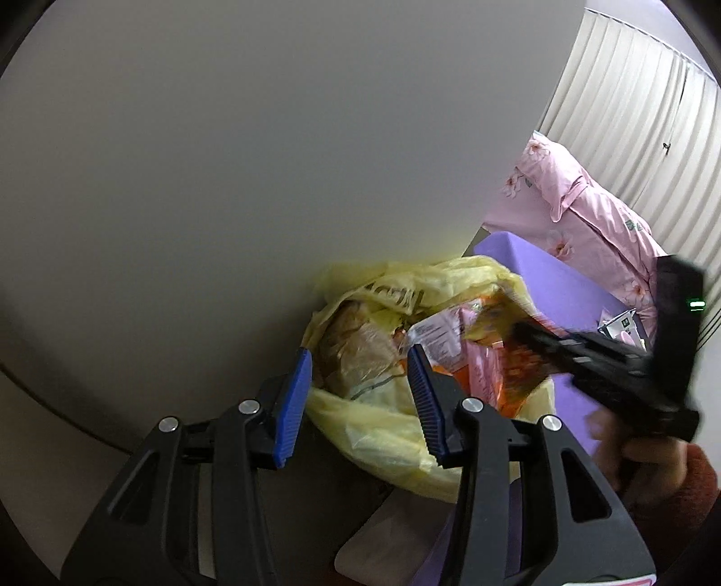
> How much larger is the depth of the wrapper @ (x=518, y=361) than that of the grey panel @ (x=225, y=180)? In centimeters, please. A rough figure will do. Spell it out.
four centimetres
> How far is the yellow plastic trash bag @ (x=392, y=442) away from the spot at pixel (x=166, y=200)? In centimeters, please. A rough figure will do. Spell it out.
twenty-one centimetres
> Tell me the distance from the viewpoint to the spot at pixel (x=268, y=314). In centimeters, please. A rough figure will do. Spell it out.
twenty-five centimetres
